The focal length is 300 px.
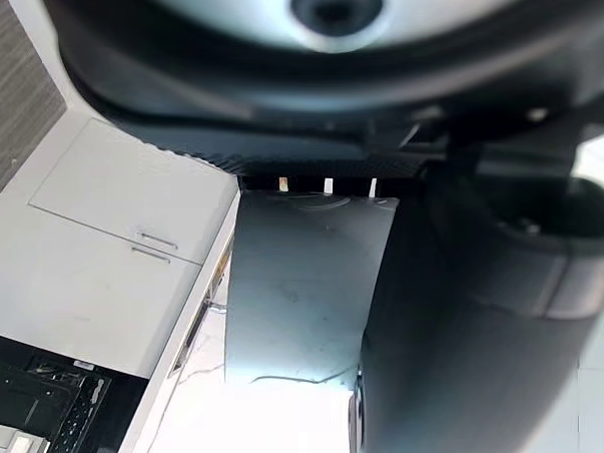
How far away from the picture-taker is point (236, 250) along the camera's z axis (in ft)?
0.293

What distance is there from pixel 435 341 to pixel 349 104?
0.133ft

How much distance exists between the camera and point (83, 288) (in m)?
1.062

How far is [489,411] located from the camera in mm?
48

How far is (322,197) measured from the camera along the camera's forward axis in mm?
96

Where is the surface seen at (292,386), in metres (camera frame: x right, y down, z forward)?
(-0.003, 0.048, 0.088)

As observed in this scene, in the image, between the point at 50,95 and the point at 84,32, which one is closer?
the point at 84,32

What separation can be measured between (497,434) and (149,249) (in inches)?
49.81

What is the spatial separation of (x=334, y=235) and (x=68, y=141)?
148.0cm

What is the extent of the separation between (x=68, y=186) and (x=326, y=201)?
1380 millimetres

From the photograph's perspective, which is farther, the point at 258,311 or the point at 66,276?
the point at 66,276

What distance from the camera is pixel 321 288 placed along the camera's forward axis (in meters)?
0.085

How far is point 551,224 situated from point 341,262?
0.051 meters

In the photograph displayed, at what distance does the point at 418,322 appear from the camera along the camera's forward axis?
52 mm

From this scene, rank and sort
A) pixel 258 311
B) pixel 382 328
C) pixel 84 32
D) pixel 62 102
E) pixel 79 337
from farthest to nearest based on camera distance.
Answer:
pixel 62 102 > pixel 79 337 > pixel 258 311 > pixel 382 328 > pixel 84 32

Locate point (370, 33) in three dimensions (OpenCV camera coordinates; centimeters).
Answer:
(0.9, -2.6, 4.2)

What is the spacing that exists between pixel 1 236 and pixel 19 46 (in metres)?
0.623

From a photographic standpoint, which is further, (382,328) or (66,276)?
(66,276)

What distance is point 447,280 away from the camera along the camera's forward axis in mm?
45

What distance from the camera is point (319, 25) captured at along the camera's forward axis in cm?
4.2

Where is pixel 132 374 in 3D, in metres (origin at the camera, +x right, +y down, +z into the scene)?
(-0.570, 0.499, 1.014)

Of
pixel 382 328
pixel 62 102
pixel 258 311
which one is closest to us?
pixel 382 328

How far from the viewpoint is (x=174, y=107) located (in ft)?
0.159
